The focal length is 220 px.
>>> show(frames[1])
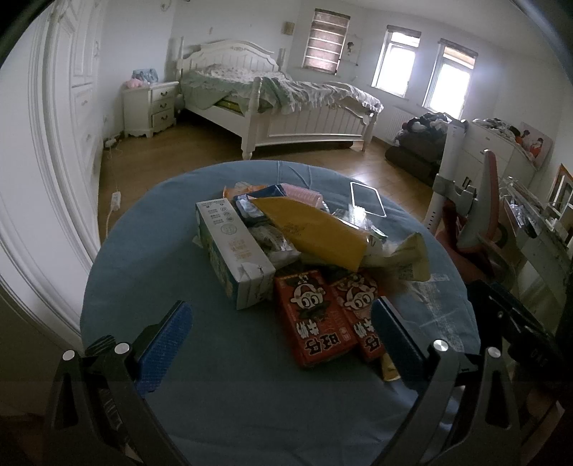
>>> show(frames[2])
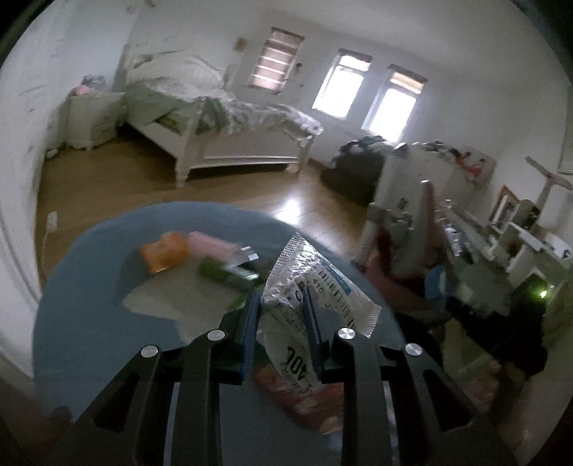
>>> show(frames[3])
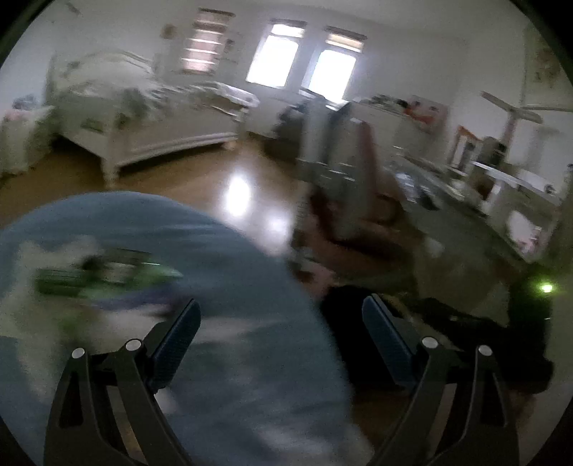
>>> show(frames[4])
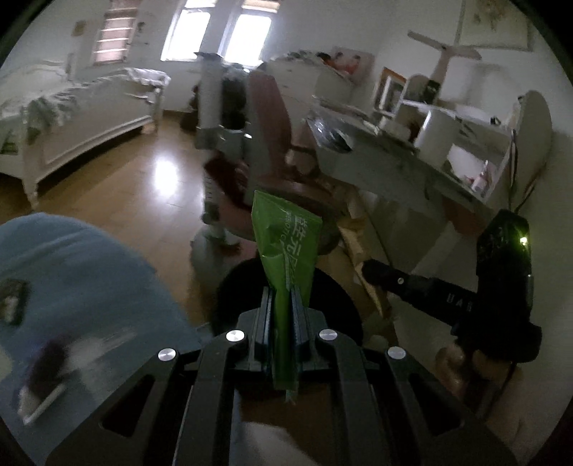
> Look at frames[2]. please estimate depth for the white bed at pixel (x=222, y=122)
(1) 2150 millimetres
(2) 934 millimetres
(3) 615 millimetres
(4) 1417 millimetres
4
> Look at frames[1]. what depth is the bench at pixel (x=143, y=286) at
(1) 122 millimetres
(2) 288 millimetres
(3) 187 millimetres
3
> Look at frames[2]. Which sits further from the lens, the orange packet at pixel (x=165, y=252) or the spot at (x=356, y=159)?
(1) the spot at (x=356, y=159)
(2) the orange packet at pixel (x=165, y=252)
1
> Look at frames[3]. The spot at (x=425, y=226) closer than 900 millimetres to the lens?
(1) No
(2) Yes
2
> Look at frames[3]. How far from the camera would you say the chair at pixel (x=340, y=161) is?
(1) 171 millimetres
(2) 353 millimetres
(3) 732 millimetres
3
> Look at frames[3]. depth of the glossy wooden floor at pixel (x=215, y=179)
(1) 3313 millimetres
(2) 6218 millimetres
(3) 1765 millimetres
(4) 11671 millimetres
3
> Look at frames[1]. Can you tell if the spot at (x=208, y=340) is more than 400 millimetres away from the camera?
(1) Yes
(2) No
2
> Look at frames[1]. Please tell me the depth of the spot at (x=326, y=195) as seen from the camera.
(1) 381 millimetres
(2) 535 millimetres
1
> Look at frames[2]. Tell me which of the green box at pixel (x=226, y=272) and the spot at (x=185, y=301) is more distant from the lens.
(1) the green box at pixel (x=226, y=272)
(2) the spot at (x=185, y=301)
1
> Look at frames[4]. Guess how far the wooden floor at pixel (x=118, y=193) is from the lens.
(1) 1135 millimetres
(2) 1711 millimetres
1
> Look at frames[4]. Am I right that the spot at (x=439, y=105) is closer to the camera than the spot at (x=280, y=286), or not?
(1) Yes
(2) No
2
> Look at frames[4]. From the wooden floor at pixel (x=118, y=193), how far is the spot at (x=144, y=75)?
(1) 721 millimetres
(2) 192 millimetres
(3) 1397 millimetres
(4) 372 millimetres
3
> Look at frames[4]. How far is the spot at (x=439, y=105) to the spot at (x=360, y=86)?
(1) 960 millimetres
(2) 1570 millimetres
2
